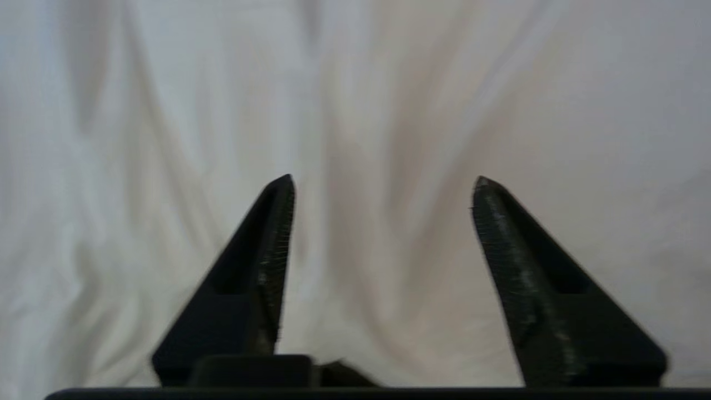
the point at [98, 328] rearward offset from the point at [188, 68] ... 2 inches
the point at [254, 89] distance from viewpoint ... 11 inches
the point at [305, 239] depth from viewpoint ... 11 inches
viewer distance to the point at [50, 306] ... 13 inches
